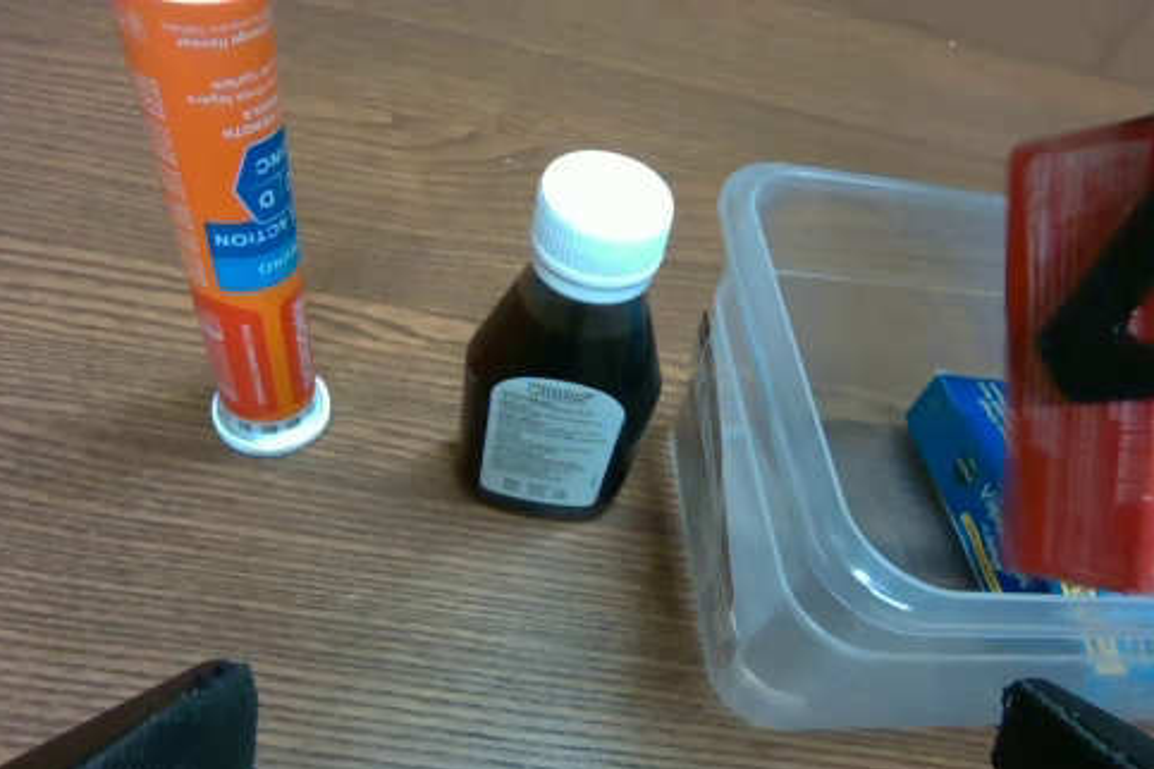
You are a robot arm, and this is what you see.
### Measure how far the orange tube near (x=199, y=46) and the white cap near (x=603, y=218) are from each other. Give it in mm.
80 millimeters.

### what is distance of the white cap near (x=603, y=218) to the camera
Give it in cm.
15.9 centimeters.

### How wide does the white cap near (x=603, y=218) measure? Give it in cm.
2.8 centimeters.

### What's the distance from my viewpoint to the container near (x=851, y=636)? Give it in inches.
5.7 inches.

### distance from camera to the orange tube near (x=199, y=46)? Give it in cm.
14.0 centimeters.

